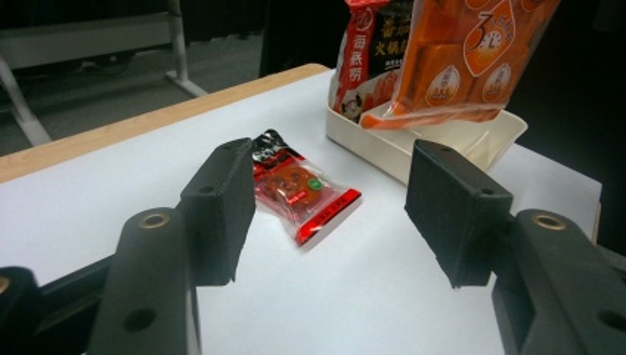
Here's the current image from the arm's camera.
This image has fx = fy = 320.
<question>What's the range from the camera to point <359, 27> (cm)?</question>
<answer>38 cm</answer>
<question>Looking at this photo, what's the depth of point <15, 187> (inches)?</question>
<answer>13 in</answer>
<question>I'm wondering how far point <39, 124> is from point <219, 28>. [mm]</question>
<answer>1457 mm</answer>
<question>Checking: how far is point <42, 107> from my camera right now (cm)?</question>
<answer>154 cm</answer>
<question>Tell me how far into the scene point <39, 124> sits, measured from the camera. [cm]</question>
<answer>139 cm</answer>
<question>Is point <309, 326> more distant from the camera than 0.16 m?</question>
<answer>Yes</answer>
